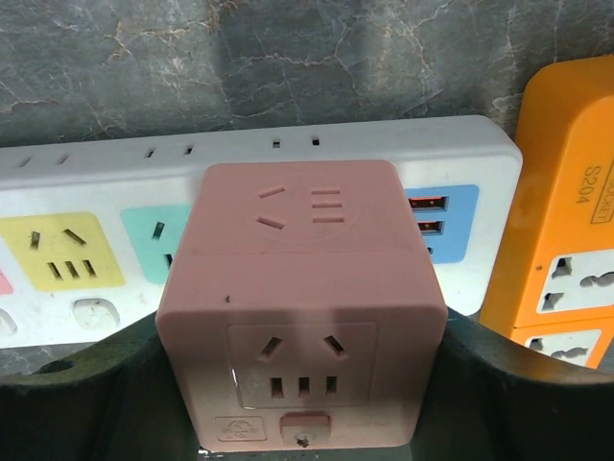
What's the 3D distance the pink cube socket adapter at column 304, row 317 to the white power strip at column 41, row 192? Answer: 10.0 centimeters
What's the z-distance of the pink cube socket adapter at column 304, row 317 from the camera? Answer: 8.2 centimeters
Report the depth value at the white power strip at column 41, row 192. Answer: 13.0 centimeters
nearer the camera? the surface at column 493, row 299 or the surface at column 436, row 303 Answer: the surface at column 436, row 303
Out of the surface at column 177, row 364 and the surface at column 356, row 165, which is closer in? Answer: the surface at column 177, row 364
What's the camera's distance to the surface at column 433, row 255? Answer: 15.2 centimeters
